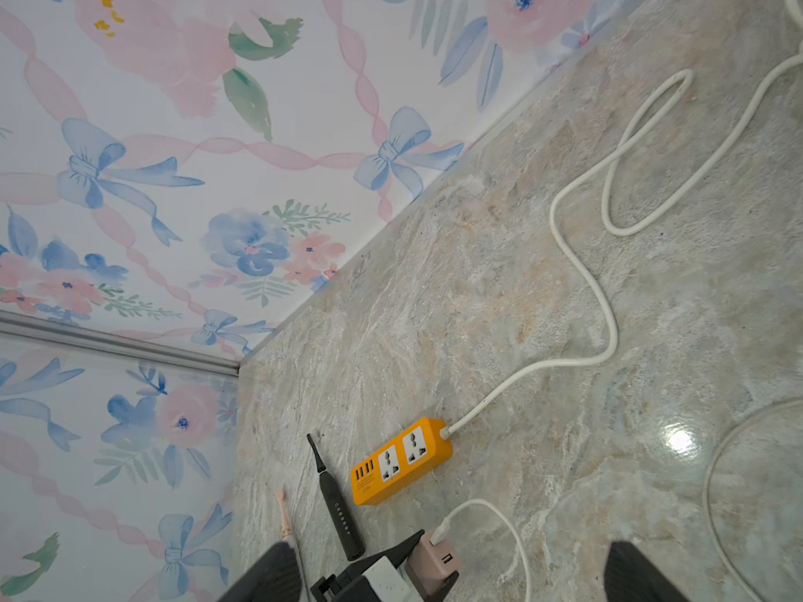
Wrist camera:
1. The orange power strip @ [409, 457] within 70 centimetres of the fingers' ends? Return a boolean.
true
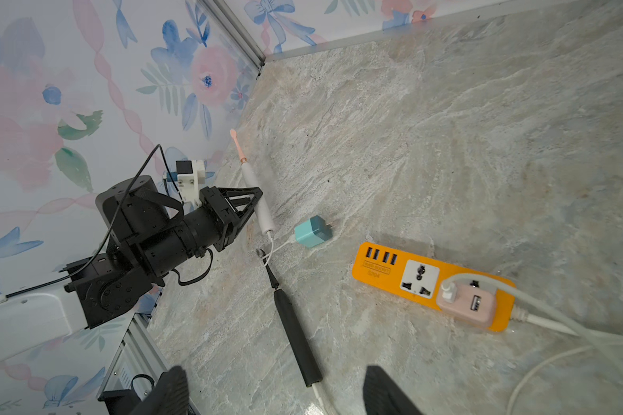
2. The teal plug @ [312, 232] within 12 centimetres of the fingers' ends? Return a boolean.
false
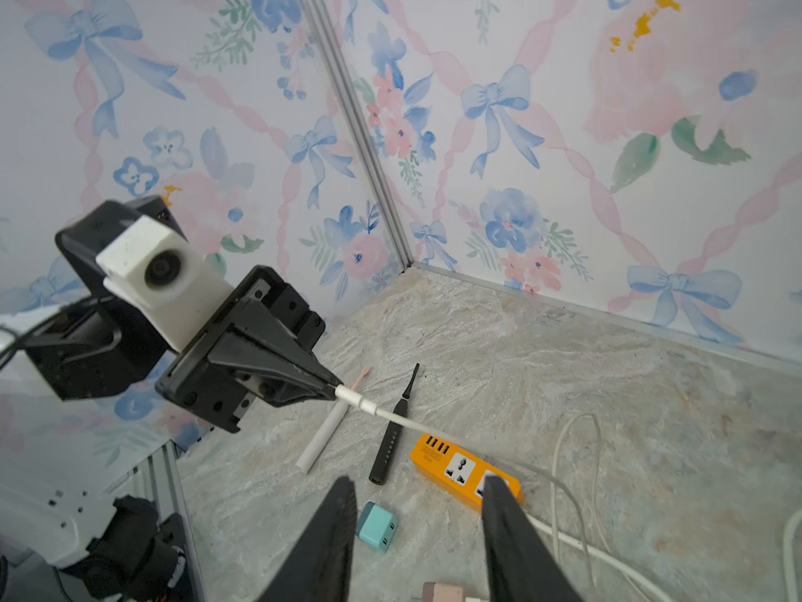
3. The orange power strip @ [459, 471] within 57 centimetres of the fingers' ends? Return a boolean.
true
